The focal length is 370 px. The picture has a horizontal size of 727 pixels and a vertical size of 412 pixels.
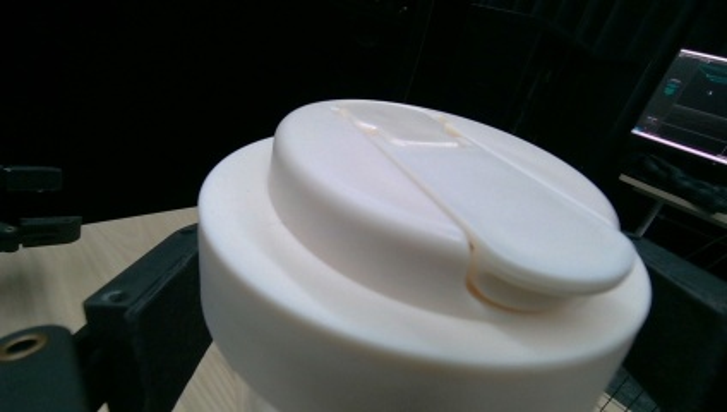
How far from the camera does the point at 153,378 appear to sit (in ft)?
0.21

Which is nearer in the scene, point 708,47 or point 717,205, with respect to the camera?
point 717,205

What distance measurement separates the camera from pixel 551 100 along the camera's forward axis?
5.109 ft

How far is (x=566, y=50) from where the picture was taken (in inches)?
57.57

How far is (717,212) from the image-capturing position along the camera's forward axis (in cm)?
114.2

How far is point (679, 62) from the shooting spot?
1434 millimetres

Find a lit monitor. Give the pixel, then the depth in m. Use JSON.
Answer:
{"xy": [695, 103], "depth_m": 1.434}

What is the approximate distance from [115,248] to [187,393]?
237mm

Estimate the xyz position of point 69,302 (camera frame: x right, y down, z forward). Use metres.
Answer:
(-0.298, 0.099, 0.376)

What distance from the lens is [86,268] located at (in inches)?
16.61

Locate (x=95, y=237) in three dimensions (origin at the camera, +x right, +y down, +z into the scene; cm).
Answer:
(-34.0, 4.1, 47.1)

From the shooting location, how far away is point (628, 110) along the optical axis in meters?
1.36

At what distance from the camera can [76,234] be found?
1.080 feet

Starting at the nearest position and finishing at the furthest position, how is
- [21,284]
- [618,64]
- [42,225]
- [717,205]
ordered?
[42,225] < [21,284] < [717,205] < [618,64]

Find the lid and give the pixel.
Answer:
(429, 232)

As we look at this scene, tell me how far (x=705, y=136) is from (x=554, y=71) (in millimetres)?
618

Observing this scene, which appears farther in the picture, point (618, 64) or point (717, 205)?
point (618, 64)

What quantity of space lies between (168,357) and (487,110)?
164.6cm
